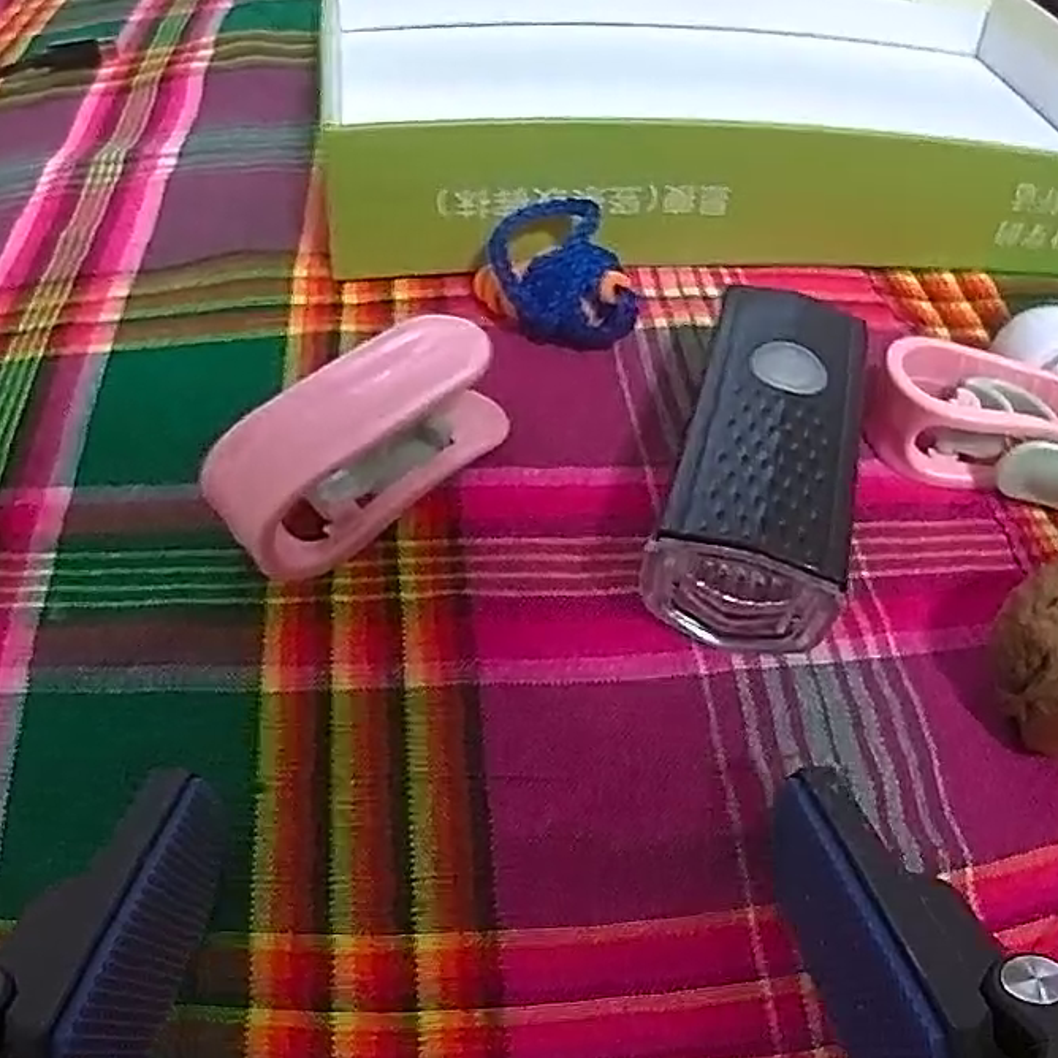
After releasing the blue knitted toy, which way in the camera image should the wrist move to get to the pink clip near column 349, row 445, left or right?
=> left
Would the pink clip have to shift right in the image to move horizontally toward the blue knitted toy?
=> yes
